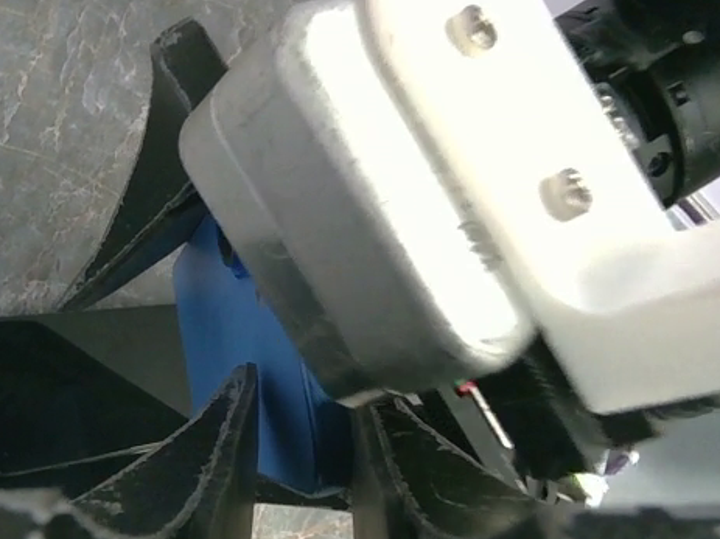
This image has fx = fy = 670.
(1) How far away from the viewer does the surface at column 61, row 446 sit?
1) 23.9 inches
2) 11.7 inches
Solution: 2)
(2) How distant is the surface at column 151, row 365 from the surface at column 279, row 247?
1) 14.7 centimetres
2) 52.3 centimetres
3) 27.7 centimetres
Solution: 3)
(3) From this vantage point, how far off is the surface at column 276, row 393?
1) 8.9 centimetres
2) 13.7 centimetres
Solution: 2)
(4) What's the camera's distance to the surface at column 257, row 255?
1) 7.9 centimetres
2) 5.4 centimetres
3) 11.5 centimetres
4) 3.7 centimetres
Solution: 1)
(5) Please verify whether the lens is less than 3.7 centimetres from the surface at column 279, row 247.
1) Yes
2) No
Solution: 2)
